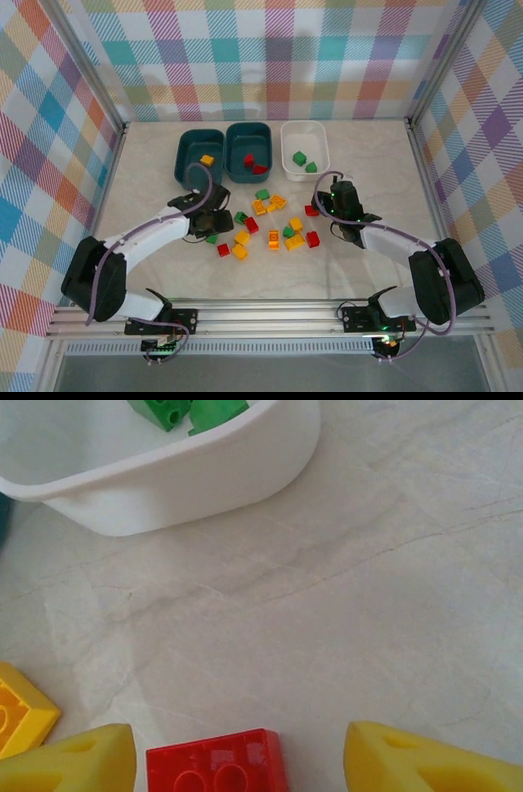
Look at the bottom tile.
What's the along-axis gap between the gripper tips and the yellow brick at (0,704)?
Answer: Approximately 3.3 in.
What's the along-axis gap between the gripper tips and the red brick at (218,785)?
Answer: Approximately 1.3 in.
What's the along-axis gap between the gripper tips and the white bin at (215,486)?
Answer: Approximately 4.5 in.
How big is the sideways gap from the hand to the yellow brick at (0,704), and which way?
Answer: I'd say 4.4 in left.
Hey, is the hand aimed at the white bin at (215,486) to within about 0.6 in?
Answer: No
